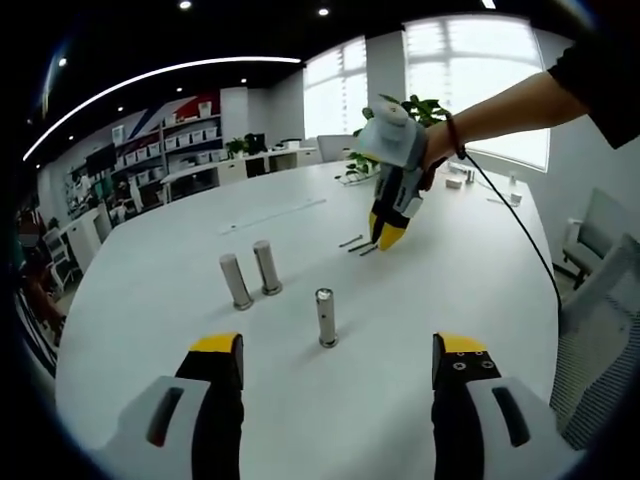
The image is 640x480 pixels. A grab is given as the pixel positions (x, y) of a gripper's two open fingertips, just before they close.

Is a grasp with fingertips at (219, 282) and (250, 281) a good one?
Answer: Yes

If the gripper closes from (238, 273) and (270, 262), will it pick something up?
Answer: No

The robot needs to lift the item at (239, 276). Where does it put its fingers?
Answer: [[218, 287], [251, 275]]

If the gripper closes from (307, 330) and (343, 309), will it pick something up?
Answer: Yes

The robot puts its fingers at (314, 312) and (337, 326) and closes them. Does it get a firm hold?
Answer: Yes

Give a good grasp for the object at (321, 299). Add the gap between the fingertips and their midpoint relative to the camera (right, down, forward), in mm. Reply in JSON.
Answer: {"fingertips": [[305, 320], [346, 317]], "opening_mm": 35, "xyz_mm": [-5, 64, 171]}

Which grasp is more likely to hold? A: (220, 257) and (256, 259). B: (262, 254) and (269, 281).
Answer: B

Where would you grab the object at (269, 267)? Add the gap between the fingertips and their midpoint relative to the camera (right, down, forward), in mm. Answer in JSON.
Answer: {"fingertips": [[254, 266], [279, 266]], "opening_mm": 33, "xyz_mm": [-78, 26, 242]}

